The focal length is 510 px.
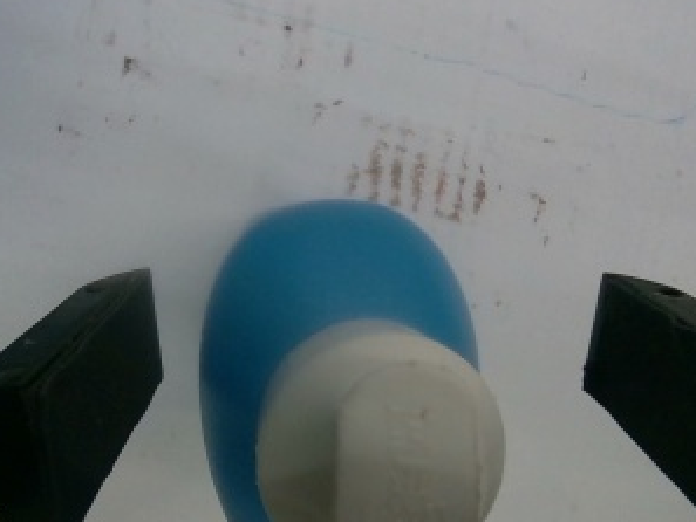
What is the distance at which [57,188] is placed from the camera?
0.742ft

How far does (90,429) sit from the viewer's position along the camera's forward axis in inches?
2.83

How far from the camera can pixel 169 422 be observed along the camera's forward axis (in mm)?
243

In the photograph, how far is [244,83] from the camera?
9.41 inches

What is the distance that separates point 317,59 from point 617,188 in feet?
0.568

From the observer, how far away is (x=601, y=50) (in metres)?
0.272

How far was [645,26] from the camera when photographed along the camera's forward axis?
10.88 inches

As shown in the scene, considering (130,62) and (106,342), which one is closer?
(106,342)

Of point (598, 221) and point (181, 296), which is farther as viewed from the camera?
point (598, 221)

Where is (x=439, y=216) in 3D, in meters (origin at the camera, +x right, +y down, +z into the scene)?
(0.046, -0.023, 0.262)

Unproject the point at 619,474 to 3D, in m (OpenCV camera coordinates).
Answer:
(0.152, 0.120, 0.292)

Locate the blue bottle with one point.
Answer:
(329, 296)

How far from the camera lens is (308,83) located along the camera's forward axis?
0.245 meters

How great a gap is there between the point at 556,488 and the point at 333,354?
275 mm

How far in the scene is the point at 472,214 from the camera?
265mm

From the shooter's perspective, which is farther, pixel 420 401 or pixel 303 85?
pixel 303 85

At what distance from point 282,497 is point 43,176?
0.220 m

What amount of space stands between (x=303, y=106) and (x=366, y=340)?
202 millimetres
